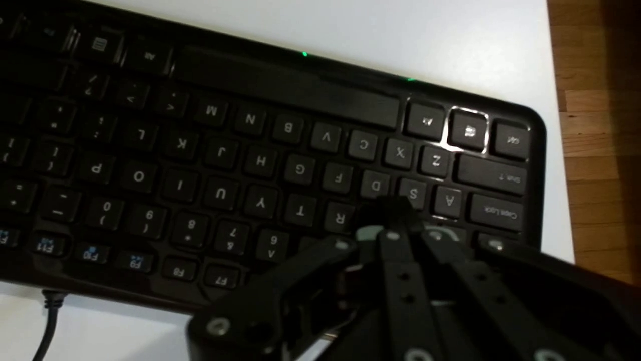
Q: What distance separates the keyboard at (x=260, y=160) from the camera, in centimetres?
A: approximately 17.6 cm
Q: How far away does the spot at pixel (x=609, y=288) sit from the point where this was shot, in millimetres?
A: approximately 100 mm
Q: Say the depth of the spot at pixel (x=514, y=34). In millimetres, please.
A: approximately 217 mm
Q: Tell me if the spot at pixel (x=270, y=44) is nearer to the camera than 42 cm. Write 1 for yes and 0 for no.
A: 1
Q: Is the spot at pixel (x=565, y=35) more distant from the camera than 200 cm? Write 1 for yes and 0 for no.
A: 0
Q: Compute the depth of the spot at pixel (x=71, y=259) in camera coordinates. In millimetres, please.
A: approximately 161 mm
